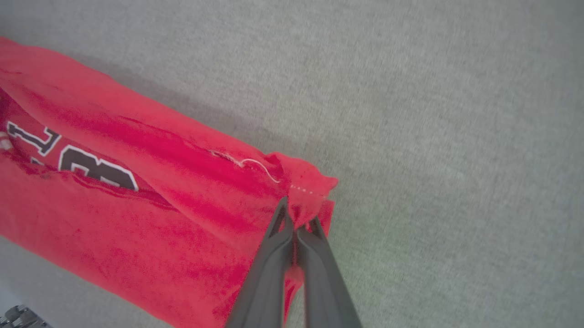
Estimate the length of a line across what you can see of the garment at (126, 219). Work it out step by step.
Actual size ~ 13.8 cm
Endpoints: (98, 284), (174, 111)
Size in the image = sqrt((174 - 98)**2 + (284 - 111)**2) = 189 px
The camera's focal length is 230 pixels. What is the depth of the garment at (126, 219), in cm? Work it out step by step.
Distance from the camera = focal length * actual size / size in the image = 230 * 13.8 / 189 = 16.8 cm
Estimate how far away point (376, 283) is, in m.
0.149
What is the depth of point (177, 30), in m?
0.188
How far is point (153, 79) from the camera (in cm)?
18.2
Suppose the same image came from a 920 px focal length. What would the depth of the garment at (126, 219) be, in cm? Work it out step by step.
Distance from the camera = focal length * actual size / size in the image = 920 * 13.8 / 189 = 67.2 cm
